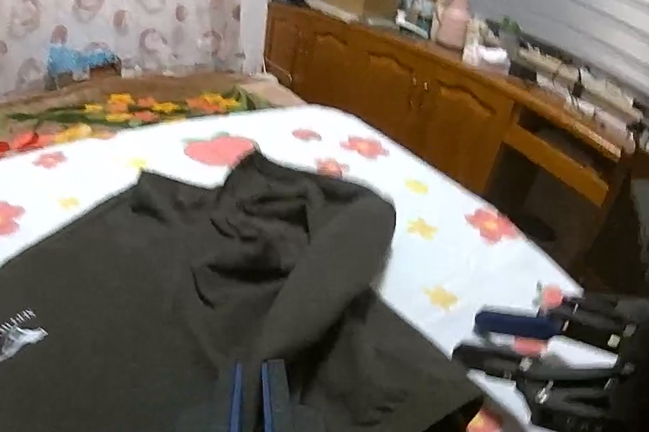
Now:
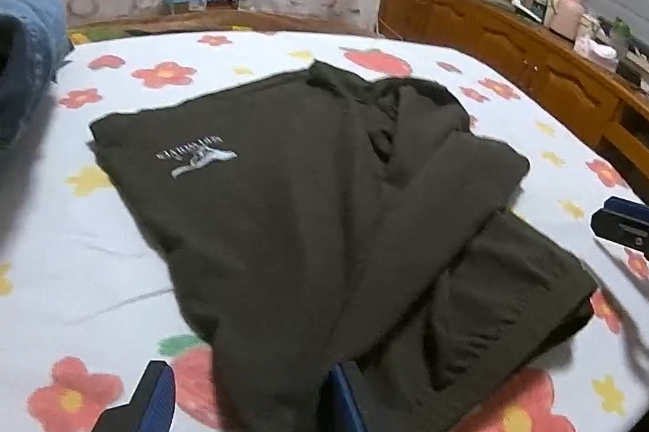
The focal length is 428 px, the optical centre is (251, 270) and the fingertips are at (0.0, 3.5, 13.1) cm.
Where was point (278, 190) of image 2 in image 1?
[90, 371]
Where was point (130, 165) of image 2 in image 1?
out of view
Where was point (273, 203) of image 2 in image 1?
[85, 389]
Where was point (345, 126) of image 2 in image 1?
[165, 268]
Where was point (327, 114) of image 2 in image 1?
[147, 253]
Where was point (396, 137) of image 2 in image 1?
[225, 267]
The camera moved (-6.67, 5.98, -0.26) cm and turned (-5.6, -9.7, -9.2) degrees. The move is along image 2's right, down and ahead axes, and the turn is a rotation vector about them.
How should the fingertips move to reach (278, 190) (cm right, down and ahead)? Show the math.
Match in image 1: (90, 371)
Lens distortion: too large to triangulate
Depth by eye ≈ 19.9 cm
Right of the camera = (x − centre x) × depth / focal length = (278 − 251) × 19.9 / 428 = 1.3 cm
Down from the camera = (y − centre y) × depth / focal length = (190 − 270) × 19.9 / 428 = -3.7 cm
Offset = (right, down, depth) − fingertips = (1.3, -3.7, 19.9) − (0.0, 3.5, 13.1) = (1.3, -7.2, 6.8) cm
Between the fingers? no
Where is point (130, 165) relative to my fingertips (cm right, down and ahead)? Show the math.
Match in image 1: out of view, so can't triangulate
Depth by eye ≈ 21.1 cm
Right of the camera ≈ -6.3 cm
Down from the camera ≈ -5.4 cm
Offset = (right, down, depth) − fingertips = (-6.3, -5.4, 21.1) − (0.0, 3.5, 13.1) = (-6.3, -8.9, 8.0) cm
Between the fingers? no
